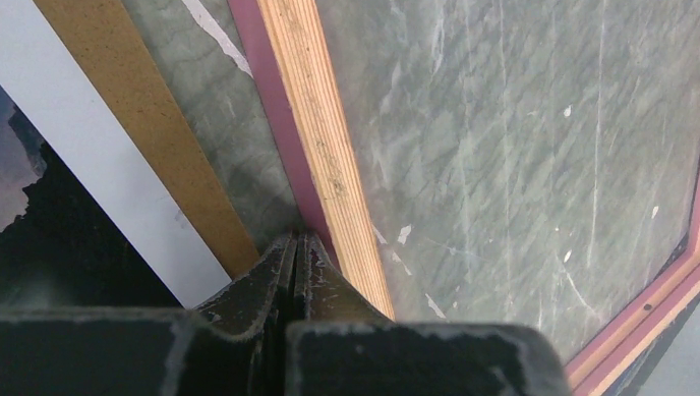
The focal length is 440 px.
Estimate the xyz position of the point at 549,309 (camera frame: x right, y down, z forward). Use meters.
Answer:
(0.124, 0.070, 0.285)

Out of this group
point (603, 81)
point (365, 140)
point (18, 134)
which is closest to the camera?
point (18, 134)

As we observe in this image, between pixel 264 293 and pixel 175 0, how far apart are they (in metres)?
0.078

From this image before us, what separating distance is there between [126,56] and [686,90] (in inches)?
13.29

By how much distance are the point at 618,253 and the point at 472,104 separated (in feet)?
0.673

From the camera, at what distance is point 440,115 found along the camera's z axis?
17.6 centimetres

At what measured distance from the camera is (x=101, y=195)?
0.343ft

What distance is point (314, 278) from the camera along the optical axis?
98mm

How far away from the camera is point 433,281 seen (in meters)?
0.208

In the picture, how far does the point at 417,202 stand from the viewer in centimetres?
18.5

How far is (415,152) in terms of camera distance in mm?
175

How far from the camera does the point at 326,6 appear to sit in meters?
0.133

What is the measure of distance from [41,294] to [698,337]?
0.608 meters

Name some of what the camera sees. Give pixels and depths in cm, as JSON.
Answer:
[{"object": "plain brown backing board", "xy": [117, 99], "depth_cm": 10.2}]

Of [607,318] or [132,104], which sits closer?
[132,104]

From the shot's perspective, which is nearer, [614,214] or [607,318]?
[614,214]

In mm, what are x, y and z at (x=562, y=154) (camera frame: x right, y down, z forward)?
(111, -23, 237)

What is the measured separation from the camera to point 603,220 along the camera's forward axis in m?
0.289
